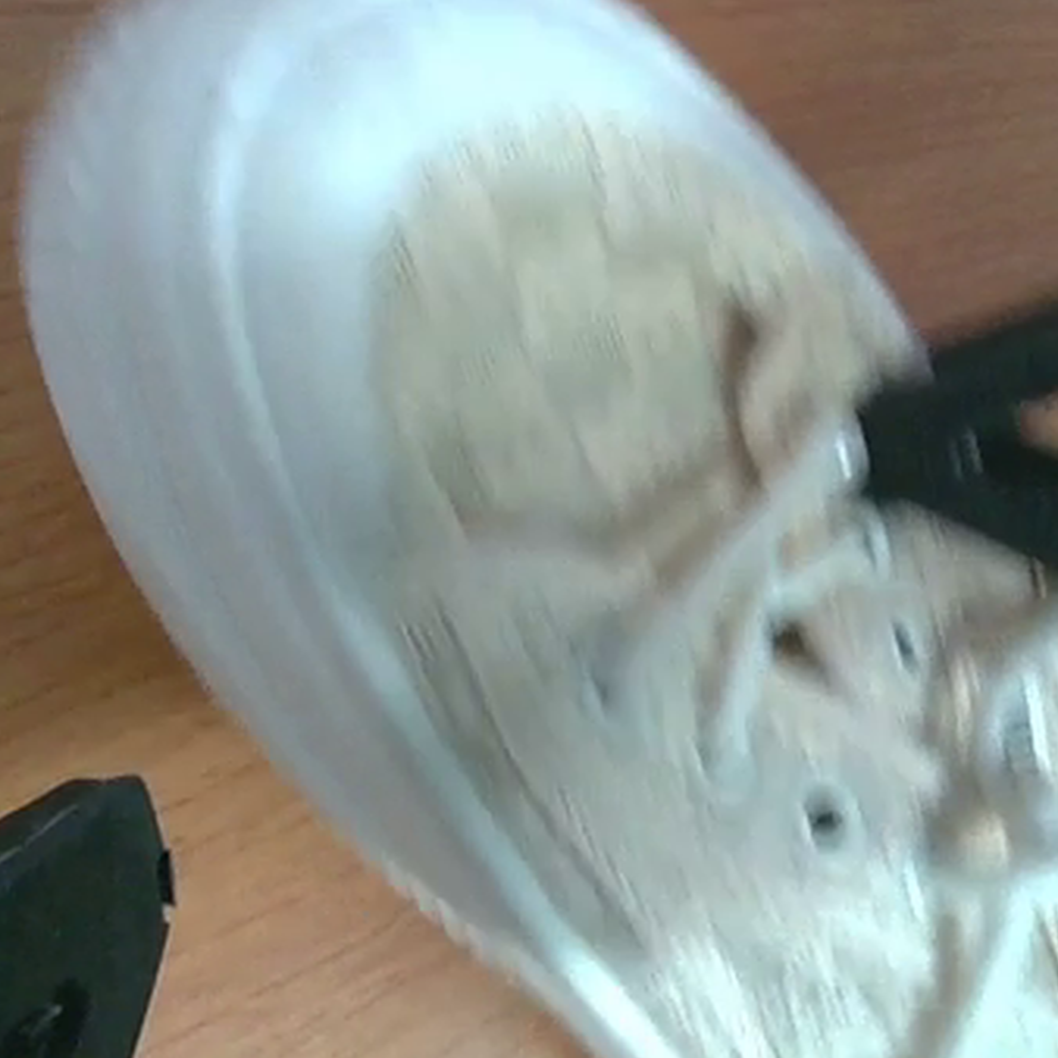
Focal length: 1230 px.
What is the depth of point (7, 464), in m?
0.172
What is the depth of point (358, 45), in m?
0.123
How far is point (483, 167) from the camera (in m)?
0.131
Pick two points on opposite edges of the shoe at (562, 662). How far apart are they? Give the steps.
Physical size ≈ 7.6 cm
Opposite edges: (325, 813), (859, 476)
Size in pixels = √((859 − 325)² + (813 − 476)²) = 631 px
